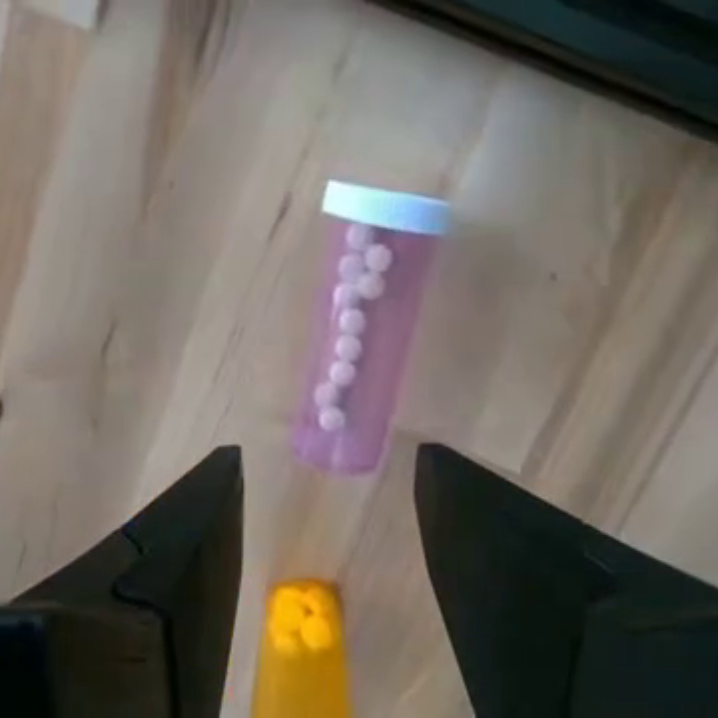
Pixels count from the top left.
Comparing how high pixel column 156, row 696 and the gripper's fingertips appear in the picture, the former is lower.
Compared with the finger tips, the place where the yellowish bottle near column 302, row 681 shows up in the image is lower.
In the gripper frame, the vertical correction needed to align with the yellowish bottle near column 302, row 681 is 6.9 centimetres down.
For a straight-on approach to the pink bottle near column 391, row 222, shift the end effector 1.4 centimetres to the right and 3.4 centimetres up.
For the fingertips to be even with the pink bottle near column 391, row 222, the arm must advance 4.7 centimetres.
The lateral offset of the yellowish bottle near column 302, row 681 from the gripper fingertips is 0.5 centimetres to the left.
